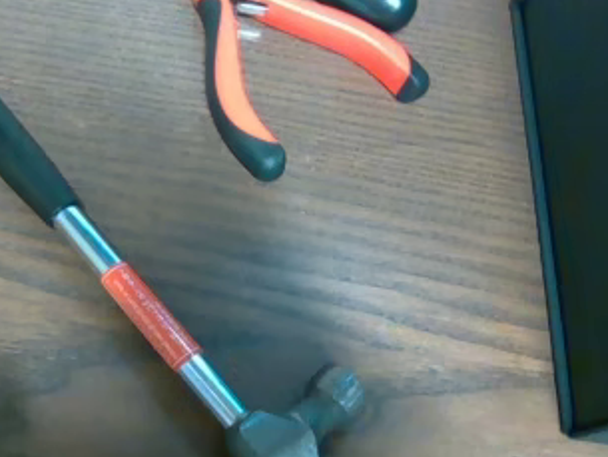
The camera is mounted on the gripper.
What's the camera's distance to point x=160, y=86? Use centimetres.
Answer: 22.8 cm.
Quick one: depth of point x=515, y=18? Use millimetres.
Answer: 286 mm.
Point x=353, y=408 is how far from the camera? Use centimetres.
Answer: 18.3 cm.
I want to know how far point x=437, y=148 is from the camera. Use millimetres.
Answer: 245 mm.
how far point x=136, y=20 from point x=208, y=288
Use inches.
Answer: 4.3 in.
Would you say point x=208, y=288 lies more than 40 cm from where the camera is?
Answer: No.
